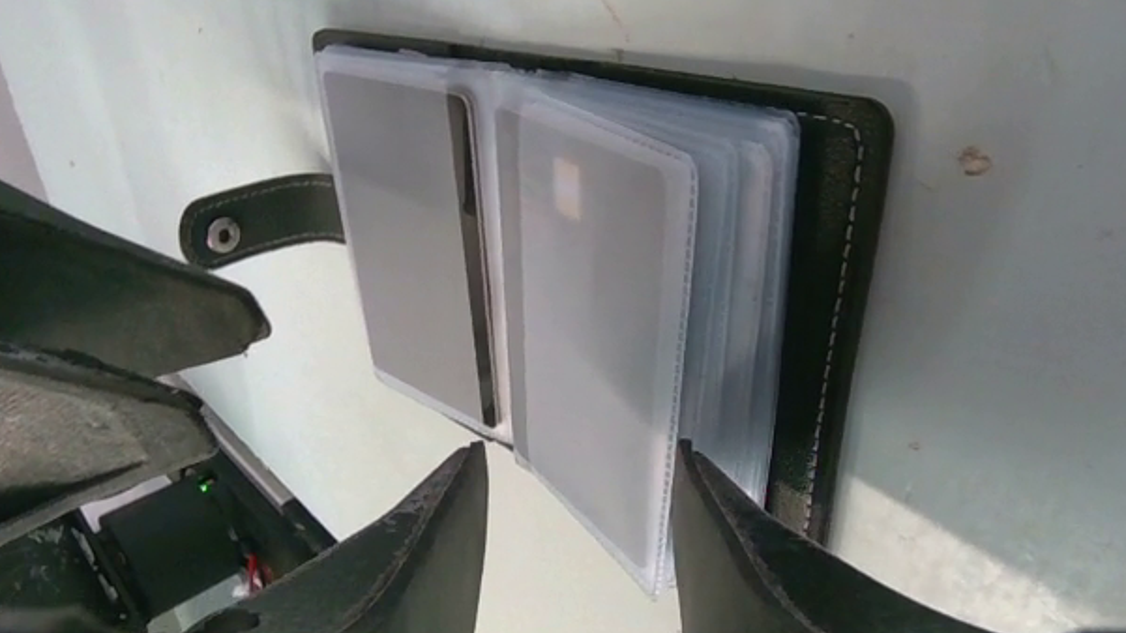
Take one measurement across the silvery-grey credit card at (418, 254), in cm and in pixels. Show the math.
Real size ~ 8.6 cm
Edges: (394, 83), (441, 407)
Size in the image = sqrt((441 - 394)**2 + (407 - 83)**2) = 327 px
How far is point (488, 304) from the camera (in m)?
0.19
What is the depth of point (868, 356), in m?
0.13
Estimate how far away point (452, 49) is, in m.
0.18
